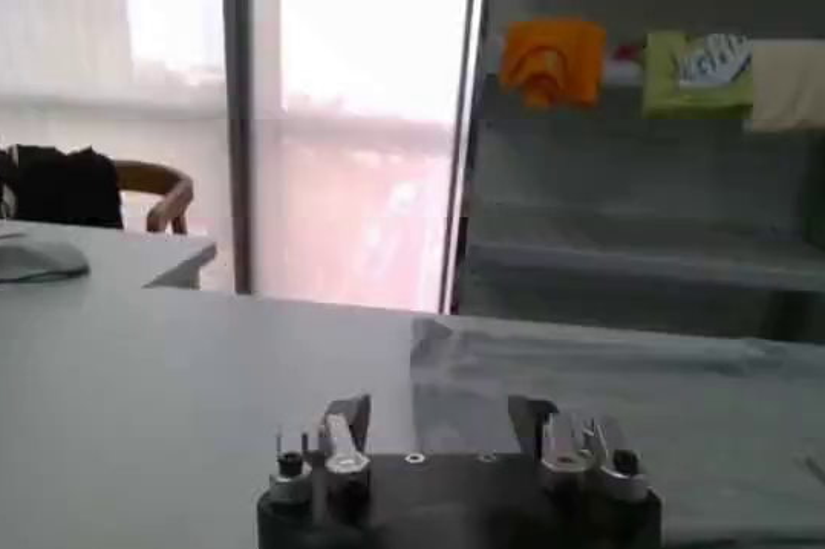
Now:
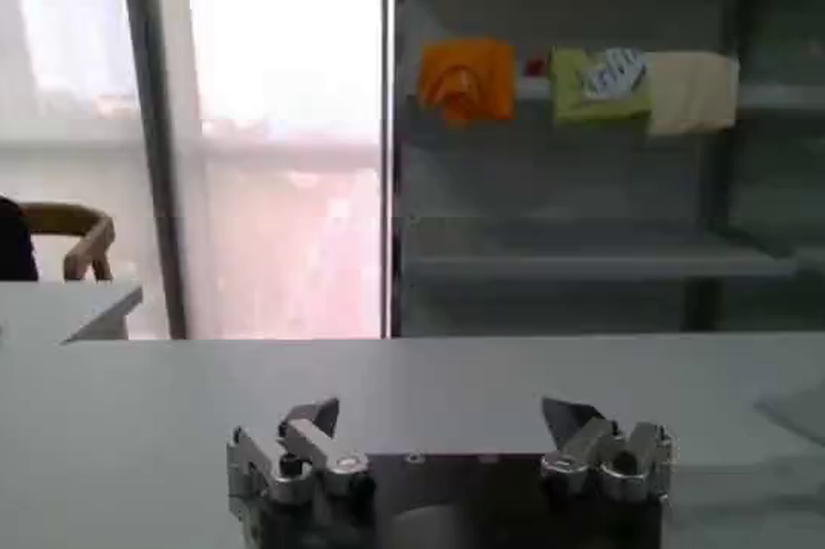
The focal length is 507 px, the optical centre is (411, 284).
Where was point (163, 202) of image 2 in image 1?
[239, 170]
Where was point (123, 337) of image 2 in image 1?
[196, 287]
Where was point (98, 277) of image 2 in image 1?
[177, 232]
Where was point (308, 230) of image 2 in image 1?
[375, 207]
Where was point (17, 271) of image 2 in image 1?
[106, 221]
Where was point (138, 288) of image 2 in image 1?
[212, 244]
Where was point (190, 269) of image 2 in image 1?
[259, 237]
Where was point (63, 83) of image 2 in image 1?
[159, 50]
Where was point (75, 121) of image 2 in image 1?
[166, 87]
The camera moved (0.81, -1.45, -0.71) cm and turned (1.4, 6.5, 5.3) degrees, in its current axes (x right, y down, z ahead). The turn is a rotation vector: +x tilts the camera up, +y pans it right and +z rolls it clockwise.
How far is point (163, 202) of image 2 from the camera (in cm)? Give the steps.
Same point in image 1: (239, 170)
Lens distortion: small
Without the rotation = (239, 170) rotated by (-1.4, -6.5, -5.3) degrees = (163, 198)
Disparity in y = 198 − 202 = -4 px, too small to triangulate
Depth by eye ≈ 156.5 cm
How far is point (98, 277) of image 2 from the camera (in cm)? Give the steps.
Same point in image 1: (177, 232)
Lens distortion: small
Without the rotation = (177, 232) rotated by (-1.4, -6.5, -5.3) degrees = (100, 268)
Disparity in y = 268 − 277 = -9 px, too small to triangulate
Depth by eye ≈ 127.9 cm
